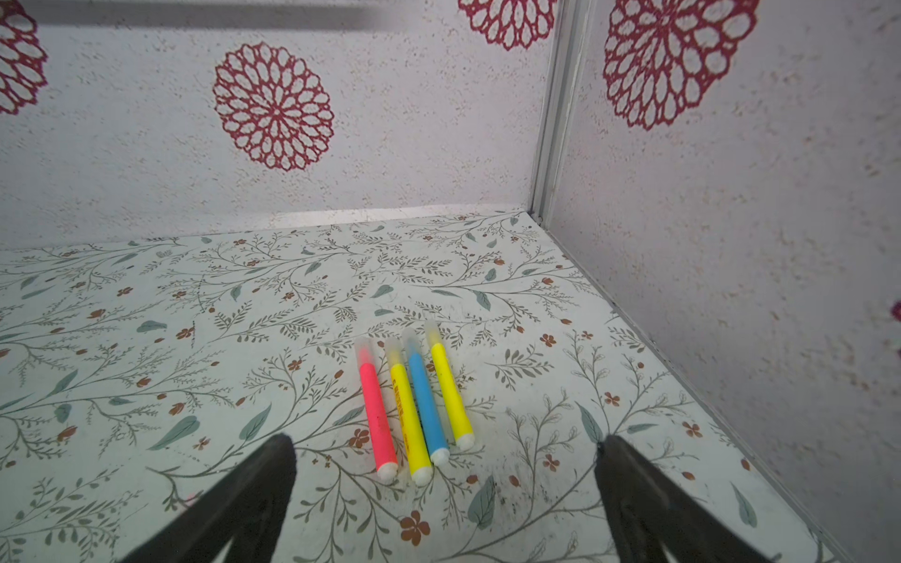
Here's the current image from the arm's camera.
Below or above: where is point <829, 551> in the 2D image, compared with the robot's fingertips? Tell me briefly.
Point <829, 551> appears below the robot's fingertips in the 2D image.
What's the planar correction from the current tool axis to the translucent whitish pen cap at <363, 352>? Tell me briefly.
Move the gripper 8.1 centimeters left and 12.0 centimeters down.
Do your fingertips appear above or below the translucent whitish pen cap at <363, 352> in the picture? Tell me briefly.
In the picture, the fingertips are below the translucent whitish pen cap at <363, 352>.
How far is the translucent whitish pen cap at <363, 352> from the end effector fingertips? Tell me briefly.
I'd put it at 23.7 centimeters.
